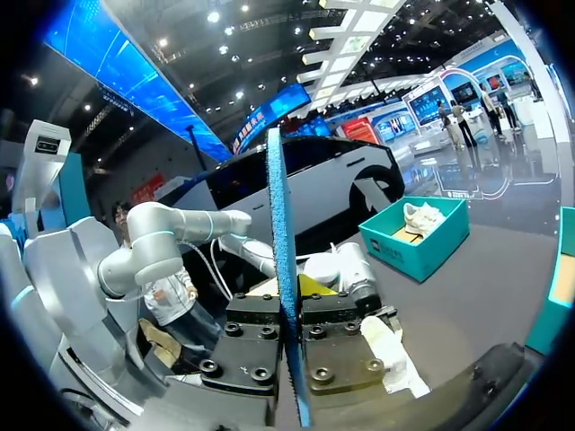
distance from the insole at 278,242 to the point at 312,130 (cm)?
673.9

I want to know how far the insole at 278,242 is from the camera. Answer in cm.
9.0

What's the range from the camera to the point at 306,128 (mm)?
6218

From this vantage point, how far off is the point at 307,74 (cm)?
556.5

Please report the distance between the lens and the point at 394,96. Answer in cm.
633.6

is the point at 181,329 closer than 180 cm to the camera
Yes

